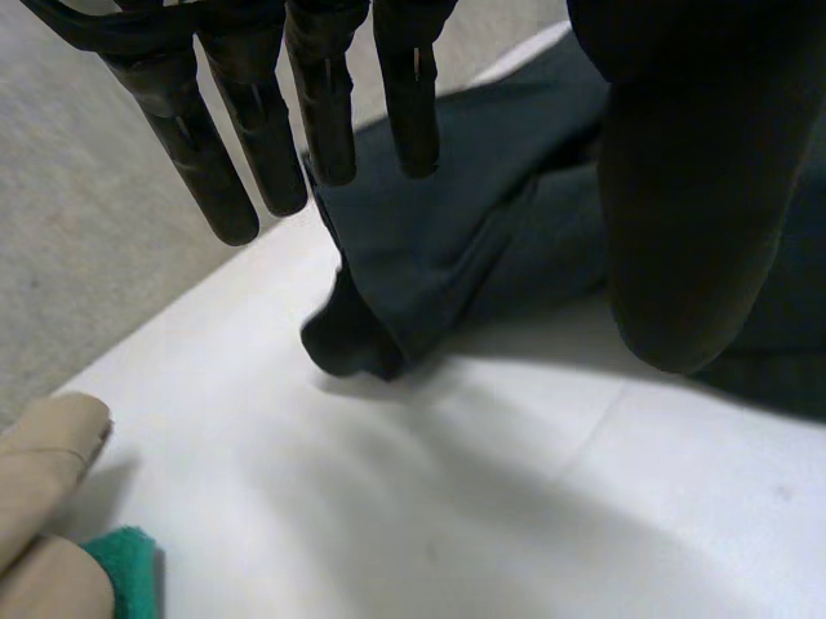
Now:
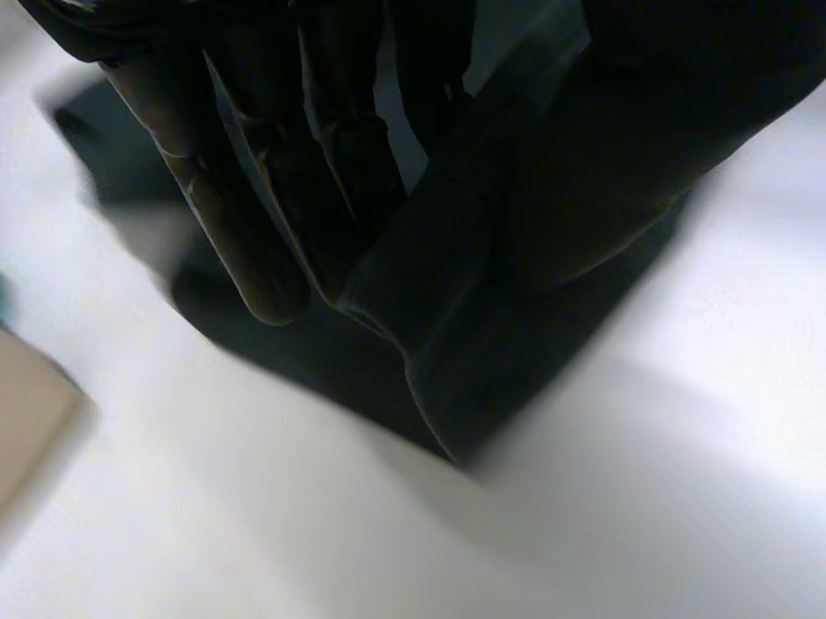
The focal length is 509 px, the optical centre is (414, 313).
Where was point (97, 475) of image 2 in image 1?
out of view
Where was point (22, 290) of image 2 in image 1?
[176, 584]
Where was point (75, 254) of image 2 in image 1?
[262, 539]
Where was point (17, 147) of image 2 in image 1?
[198, 357]
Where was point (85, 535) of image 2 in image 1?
out of view
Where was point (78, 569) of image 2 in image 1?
out of view
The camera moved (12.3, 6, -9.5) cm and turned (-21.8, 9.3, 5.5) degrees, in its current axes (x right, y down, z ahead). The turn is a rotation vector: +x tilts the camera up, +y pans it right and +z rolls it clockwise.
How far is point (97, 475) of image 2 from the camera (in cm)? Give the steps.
Same point in image 1: out of view, so can't triangulate
Depth by eye ≈ 22.5 cm
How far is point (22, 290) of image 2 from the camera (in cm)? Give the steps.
Same point in image 1: (176, 584)
Lens distortion: small
Without the rotation = (176, 584) rotated by (21.8, -9.3, -5.5) degrees = (123, 404)
Parallax in y = 404 - 290 = 114 px
Pixels from centre = 404 - 313 = 91 px
Depth = (focal length × move down - pixels from centre × move ahead) / parallax = (509 × 6 - 91 × (-9.5)) / 114 = (3054 - (-864.5)) / 114 = 3918.5 / 114 = 34.4 cm
